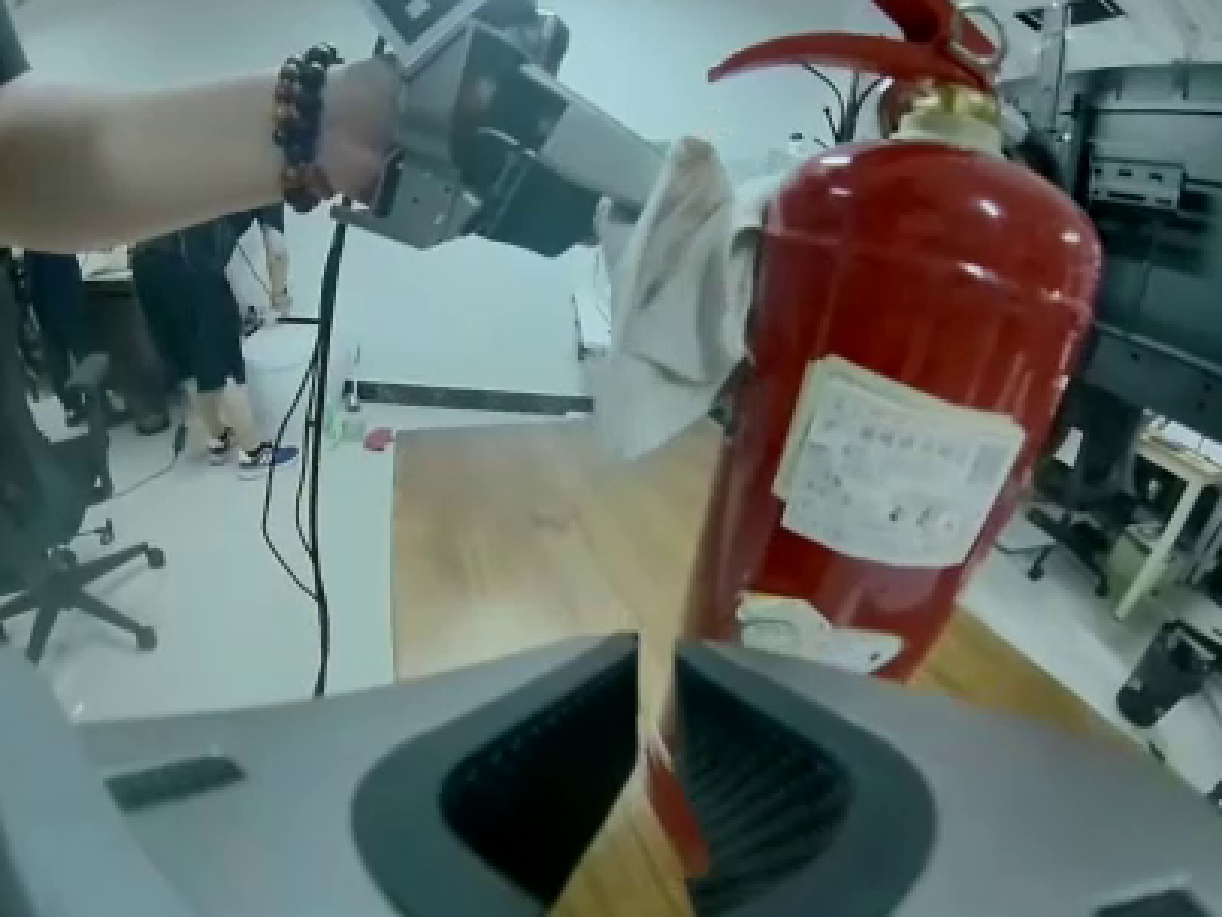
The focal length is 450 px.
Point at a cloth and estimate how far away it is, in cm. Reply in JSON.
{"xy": [682, 267], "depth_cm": 18.6}
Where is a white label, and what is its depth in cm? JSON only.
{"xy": [890, 473], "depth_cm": 12.7}
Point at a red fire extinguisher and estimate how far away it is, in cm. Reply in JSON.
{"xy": [924, 279], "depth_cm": 11.3}
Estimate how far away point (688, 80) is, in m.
2.04
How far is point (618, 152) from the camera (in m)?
0.18
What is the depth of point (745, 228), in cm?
17.4
